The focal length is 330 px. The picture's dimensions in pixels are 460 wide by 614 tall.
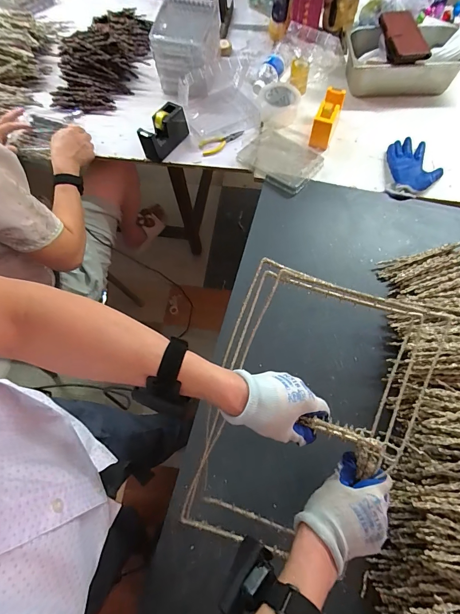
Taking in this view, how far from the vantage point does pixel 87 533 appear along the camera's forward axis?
0.331 meters

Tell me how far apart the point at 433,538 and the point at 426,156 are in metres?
0.825

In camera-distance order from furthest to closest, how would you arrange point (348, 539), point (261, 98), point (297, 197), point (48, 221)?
point (261, 98) → point (297, 197) → point (48, 221) → point (348, 539)

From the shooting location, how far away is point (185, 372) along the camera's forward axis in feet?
1.135

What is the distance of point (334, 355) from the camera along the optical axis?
642 mm

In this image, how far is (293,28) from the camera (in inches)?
33.84

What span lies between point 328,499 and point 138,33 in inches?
51.57

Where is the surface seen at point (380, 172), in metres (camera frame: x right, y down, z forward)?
(0.375, -0.333, 0.817)

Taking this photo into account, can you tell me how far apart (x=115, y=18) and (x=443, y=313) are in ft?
4.102

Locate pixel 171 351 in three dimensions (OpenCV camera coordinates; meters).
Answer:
(-0.062, 0.048, 0.354)

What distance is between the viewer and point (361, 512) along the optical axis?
35.7cm

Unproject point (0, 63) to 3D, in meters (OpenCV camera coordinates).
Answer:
(-0.634, -0.674, 0.956)

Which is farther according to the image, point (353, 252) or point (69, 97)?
point (69, 97)

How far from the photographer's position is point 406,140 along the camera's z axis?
83.7 cm

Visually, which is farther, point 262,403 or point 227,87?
point 227,87

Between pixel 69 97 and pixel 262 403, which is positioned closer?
pixel 262 403

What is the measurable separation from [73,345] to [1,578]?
0.175 m

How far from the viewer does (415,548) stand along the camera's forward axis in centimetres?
45.2

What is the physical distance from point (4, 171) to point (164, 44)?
526 mm

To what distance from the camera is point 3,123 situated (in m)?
0.870

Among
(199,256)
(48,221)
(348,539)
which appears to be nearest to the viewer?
(348,539)

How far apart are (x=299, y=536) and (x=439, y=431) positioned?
0.275 metres

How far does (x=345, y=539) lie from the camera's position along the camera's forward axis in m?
0.351
